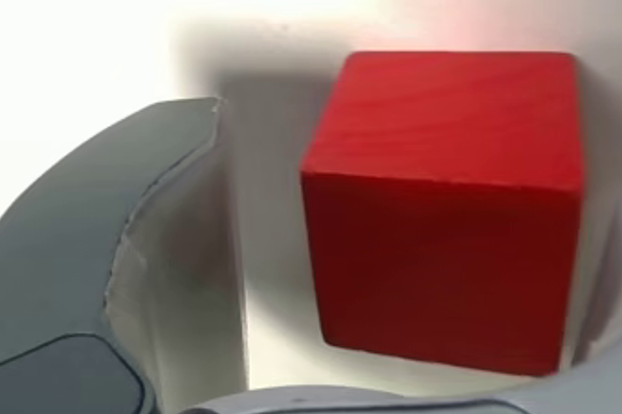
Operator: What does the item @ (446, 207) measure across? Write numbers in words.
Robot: four centimetres
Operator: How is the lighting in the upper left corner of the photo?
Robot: The upper left corner is very bright and looks washed out.
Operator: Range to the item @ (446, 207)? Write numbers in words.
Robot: ten centimetres
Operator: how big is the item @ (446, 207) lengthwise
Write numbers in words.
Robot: five centimetres
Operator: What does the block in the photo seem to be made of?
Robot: Painted wood
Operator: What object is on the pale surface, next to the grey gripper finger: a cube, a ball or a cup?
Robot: Cube
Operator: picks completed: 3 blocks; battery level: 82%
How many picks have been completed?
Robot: 3 blocks
